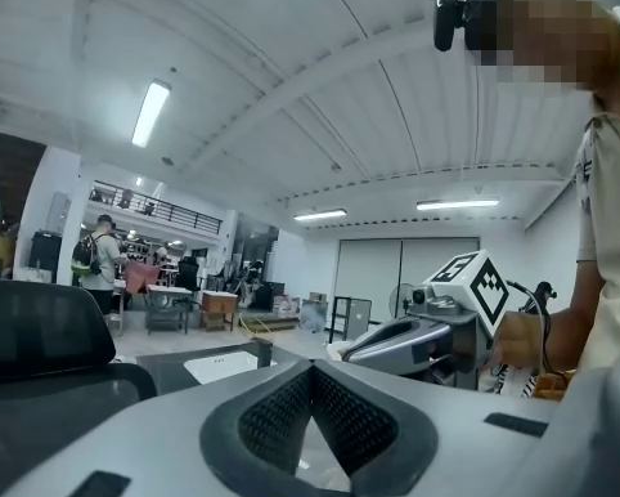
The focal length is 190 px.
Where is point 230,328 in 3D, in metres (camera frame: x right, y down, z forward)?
(-1.648, 1.658, 3.657)

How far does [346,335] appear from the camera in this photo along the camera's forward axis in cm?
309.5

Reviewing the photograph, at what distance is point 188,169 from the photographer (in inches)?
110.41

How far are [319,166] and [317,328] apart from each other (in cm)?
376.1

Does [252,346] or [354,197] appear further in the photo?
[354,197]

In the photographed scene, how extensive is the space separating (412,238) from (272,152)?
3.610m

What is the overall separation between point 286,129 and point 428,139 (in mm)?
1647

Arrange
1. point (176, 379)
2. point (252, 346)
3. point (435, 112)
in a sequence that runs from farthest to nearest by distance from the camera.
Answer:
point (435, 112) > point (252, 346) > point (176, 379)

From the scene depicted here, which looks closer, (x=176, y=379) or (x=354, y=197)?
(x=176, y=379)

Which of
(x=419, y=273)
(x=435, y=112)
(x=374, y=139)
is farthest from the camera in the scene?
(x=419, y=273)

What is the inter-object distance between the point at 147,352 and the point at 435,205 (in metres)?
4.493

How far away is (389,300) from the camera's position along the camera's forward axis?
4.309 m

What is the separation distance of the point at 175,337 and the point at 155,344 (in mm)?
457

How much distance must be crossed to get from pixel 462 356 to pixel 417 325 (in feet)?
0.182

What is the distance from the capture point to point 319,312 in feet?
15.651

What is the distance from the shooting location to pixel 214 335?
3211 millimetres

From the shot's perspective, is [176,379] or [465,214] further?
[465,214]

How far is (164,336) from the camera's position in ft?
8.297

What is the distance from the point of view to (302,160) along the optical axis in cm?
270.5

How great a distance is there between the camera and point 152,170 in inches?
110.64

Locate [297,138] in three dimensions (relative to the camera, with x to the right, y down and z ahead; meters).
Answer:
(-0.149, -1.373, 2.259)

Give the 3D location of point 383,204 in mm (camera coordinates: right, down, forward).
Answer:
(1466, -895, 3704)

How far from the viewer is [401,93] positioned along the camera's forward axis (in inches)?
55.67
